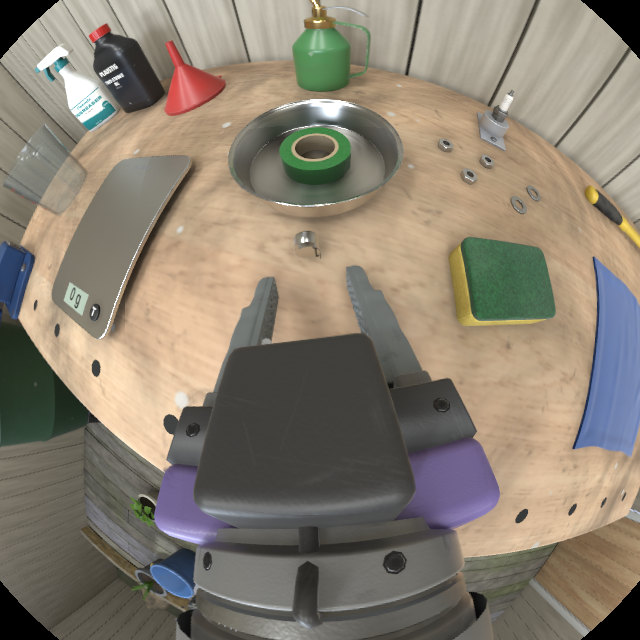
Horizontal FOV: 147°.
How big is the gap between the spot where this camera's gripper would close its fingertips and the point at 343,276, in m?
0.035

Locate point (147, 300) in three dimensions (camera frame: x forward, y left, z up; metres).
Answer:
(0.197, 0.164, 0.019)

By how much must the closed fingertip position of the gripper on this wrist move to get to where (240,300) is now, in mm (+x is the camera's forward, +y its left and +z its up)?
(25, 58, -10)

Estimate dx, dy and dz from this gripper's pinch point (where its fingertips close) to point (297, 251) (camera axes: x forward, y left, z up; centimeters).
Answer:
(1.2, 1.1, 2.5)

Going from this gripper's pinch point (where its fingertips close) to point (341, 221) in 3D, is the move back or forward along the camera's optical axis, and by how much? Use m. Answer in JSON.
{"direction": "forward", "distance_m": 0.033}

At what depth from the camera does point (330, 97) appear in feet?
0.779

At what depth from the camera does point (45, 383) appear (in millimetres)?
474

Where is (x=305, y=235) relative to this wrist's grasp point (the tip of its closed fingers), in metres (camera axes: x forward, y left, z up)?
(0.008, 0.005, 0.036)

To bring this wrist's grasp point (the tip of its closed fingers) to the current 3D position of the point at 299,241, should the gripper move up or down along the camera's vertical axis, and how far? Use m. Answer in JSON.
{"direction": "up", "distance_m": 0.032}

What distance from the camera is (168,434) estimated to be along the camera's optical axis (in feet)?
0.570

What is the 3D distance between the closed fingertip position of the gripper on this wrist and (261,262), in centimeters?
5.6

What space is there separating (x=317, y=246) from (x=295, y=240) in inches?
0.69

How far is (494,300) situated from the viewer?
14.9 centimetres

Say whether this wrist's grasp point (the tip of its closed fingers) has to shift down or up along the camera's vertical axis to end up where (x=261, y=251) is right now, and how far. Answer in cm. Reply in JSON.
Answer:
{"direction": "up", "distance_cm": 3.1}

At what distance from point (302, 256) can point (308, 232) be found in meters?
0.020

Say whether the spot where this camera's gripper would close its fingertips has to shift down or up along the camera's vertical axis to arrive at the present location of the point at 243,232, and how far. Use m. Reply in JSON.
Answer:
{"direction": "up", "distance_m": 0.051}

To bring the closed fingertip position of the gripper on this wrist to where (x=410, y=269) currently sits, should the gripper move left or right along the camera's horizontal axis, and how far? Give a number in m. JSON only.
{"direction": "right", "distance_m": 0.079}

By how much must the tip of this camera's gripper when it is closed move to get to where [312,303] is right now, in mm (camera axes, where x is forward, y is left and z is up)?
(21, 0, -13)

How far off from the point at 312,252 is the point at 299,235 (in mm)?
16

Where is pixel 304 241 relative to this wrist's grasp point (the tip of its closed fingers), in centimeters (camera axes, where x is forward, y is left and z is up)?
(0.8, 0.6, 3.1)
